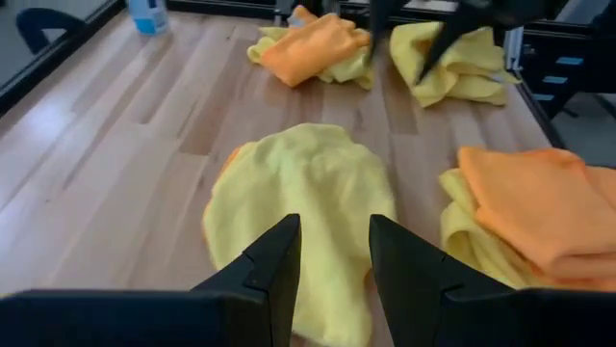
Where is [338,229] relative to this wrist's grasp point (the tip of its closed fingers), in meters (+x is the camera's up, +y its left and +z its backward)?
(-0.027, -0.014, -0.161)

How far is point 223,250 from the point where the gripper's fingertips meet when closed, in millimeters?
181

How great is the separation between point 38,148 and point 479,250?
0.50 m

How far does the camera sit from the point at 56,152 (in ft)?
1.19

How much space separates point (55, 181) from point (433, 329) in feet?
1.35

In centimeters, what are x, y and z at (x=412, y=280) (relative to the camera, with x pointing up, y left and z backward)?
(-2.4, -2.4, -7.2)

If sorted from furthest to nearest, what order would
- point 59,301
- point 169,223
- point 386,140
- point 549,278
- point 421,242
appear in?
point 386,140
point 169,223
point 549,278
point 421,242
point 59,301

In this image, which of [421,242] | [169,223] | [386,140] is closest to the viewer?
[421,242]

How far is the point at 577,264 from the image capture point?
24.7cm

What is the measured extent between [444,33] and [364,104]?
186 millimetres

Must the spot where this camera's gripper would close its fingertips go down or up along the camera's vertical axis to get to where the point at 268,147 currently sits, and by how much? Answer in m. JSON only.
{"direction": "up", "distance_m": 0.048}

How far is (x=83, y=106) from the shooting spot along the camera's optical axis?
0.42 metres

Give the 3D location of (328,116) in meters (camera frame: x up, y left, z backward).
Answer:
(0.084, -0.026, -0.437)

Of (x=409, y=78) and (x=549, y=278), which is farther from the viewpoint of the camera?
(x=409, y=78)

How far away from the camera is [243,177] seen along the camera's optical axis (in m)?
0.29

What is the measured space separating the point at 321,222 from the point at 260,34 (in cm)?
45.1

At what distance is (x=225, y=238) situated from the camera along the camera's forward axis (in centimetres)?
26.8

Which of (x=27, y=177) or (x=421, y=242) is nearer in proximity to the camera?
(x=421, y=242)

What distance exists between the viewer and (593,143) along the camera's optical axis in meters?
1.89

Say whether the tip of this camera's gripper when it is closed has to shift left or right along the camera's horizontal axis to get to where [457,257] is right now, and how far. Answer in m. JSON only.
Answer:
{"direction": "right", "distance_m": 0.128}

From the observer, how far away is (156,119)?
412 mm

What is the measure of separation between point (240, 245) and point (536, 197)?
0.911 ft

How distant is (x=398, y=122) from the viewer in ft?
1.43

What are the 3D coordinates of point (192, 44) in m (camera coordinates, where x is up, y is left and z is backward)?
(0.229, 0.205, -0.540)

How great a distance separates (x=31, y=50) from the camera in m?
0.50

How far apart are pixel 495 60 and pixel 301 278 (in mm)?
464

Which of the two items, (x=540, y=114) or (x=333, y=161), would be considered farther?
(x=540, y=114)
